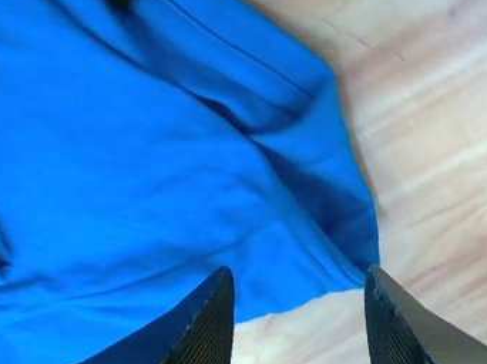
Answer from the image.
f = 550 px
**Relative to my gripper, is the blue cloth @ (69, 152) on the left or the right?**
left

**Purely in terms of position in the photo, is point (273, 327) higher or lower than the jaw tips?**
lower

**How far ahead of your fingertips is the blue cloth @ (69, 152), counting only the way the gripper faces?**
about 0.062 meters

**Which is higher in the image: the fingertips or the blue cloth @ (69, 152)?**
the blue cloth @ (69, 152)

